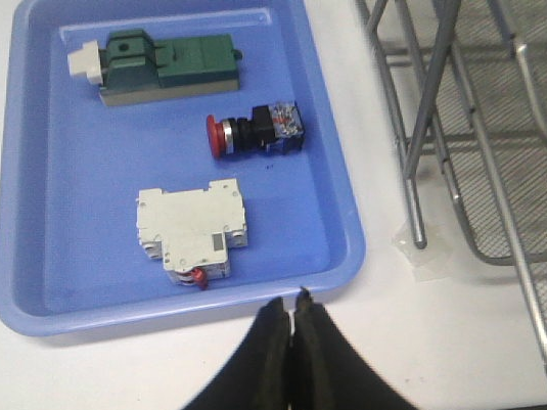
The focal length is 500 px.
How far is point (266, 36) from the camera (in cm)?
48.3
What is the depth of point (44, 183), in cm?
40.2
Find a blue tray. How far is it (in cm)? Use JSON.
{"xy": [72, 270], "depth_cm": 37.7}
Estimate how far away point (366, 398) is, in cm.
7.7
